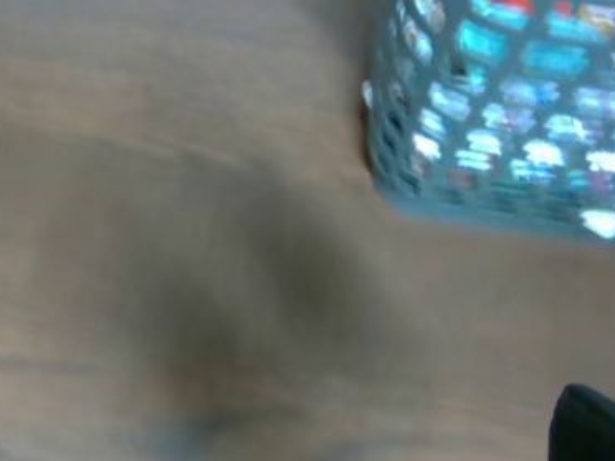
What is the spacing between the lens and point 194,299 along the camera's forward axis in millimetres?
376

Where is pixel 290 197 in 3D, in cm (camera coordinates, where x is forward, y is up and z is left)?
(42.9, 2.6, 1.5)

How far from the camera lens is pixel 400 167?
0.382 m

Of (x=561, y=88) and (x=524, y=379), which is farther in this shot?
(x=524, y=379)

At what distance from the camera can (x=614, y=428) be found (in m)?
0.086

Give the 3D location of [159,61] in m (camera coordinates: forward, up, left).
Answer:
(0.479, 0.155, 0.136)

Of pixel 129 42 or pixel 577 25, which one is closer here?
pixel 577 25

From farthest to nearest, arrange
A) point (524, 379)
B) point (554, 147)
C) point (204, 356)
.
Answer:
point (524, 379) > point (204, 356) > point (554, 147)

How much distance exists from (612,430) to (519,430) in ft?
1.034

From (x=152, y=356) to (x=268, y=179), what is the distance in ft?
0.549

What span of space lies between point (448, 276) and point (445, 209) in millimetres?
50

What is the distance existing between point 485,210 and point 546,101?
0.129 m

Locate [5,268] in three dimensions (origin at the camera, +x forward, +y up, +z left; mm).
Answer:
(364, -28, 219)

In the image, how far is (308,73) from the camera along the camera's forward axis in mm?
497

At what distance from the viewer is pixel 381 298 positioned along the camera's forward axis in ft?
1.313

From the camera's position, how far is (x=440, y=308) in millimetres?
404

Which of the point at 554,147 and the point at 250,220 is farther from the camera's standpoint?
the point at 250,220

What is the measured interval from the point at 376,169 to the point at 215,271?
148 mm

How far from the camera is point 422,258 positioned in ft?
1.383

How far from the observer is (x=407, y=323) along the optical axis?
394 mm

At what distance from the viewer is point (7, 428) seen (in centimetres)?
31.6

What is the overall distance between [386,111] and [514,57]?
107mm

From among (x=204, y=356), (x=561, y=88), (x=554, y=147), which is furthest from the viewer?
(x=204, y=356)
